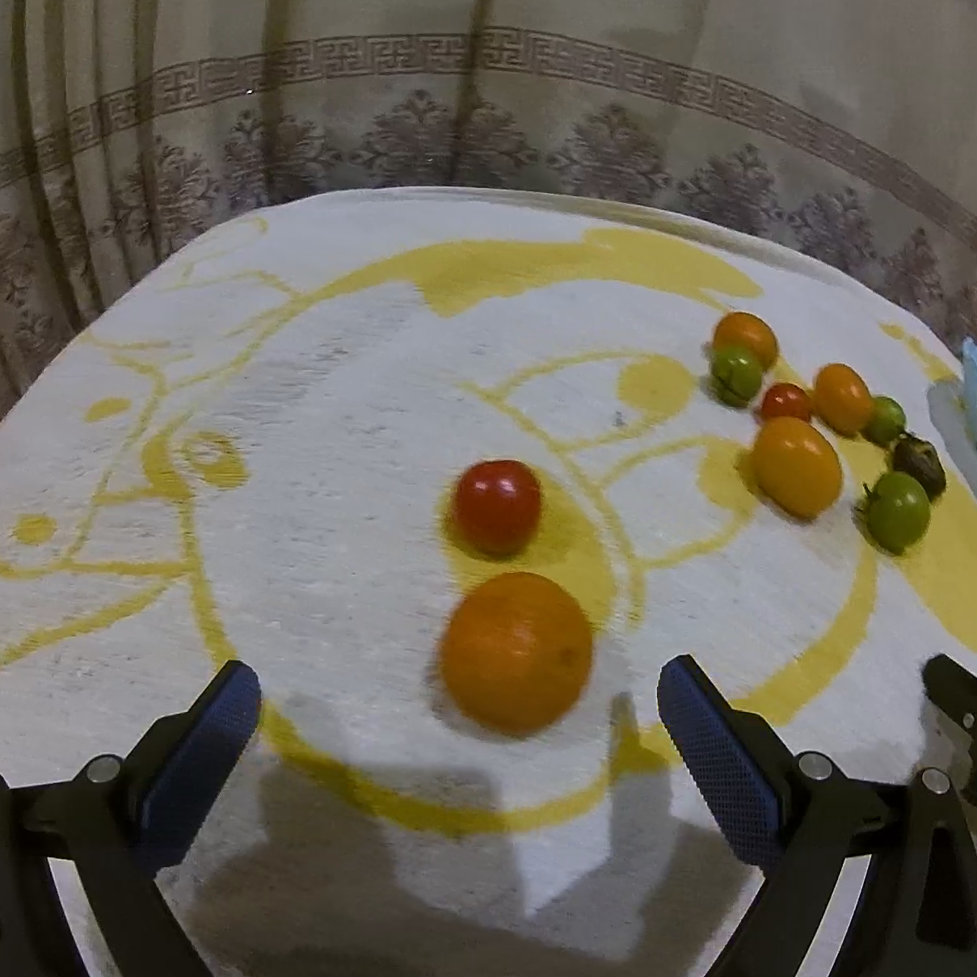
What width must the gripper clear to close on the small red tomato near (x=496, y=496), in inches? It's about 1.0 inches across.
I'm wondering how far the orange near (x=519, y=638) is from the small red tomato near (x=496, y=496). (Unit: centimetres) 5.0 centimetres or so.
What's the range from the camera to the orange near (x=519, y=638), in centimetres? The orange near (x=519, y=638) sits about 10.5 centimetres away.
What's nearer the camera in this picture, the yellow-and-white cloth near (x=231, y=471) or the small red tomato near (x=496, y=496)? The small red tomato sits closer.
